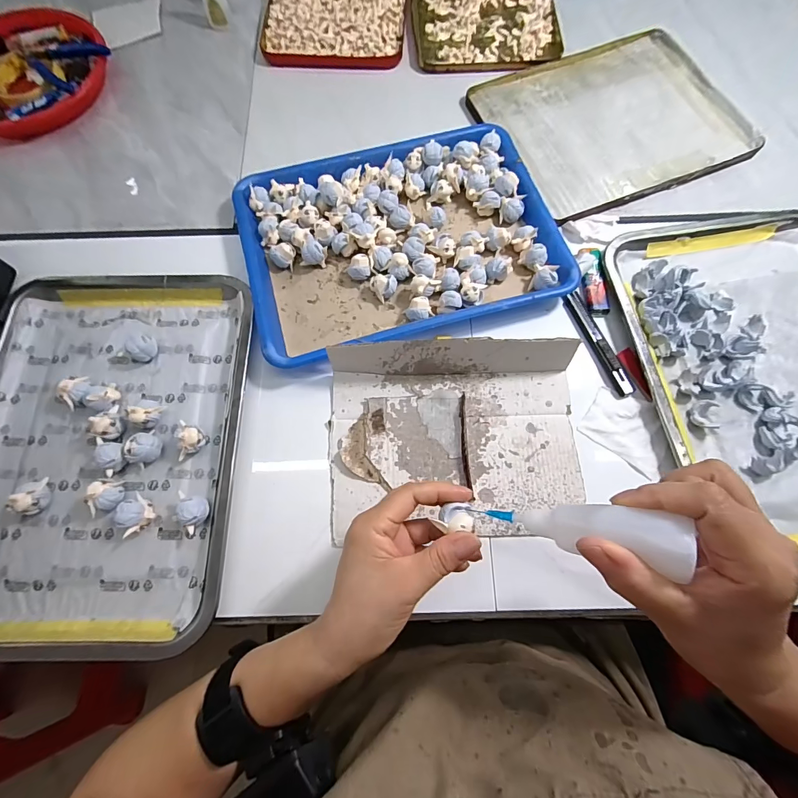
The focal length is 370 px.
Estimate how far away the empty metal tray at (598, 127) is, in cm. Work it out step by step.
Edges: (466, 94), (764, 141)
Real size ≈ 38.5 cm
Size in pixels = √((764 − 466)² + (141 − 94)²) = 302 px
Distance from the camera = focal length × real size ÷ size in pixels = 370 × 38.5 ÷ 302 = 47.2 cm
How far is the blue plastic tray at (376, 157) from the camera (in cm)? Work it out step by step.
Edges: (247, 279), (543, 200)
Real size ≈ 33.5 cm
Size in pixels = √((543 − 247)² + (279 − 200)²) = 306 px
Distance from the camera = focal length × real size ÷ size in pixels = 370 × 33.5 ÷ 306 = 40.5 cm
